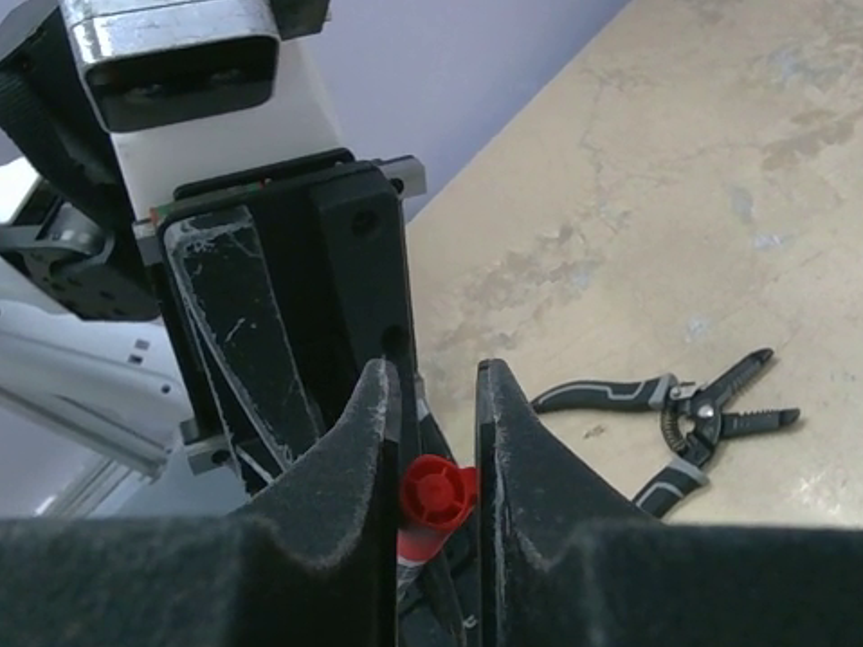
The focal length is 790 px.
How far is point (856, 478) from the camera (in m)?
0.37
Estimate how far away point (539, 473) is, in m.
0.09
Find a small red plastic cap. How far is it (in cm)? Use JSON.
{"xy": [438, 489], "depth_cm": 12.8}
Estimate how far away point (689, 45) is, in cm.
62.9
